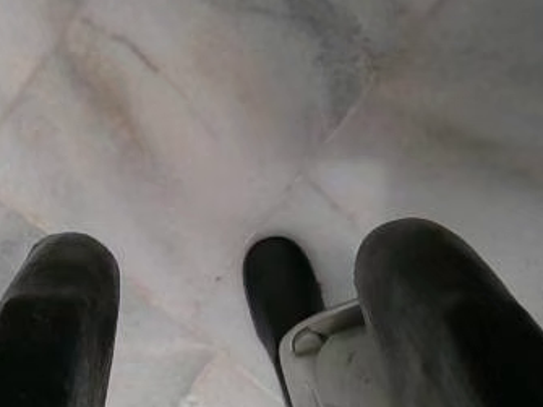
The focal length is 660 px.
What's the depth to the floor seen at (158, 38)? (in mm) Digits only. 648
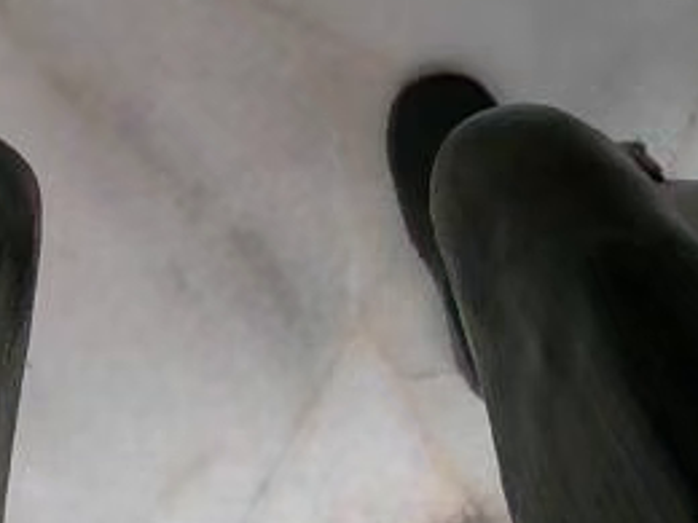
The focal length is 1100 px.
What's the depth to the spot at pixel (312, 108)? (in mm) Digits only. 628
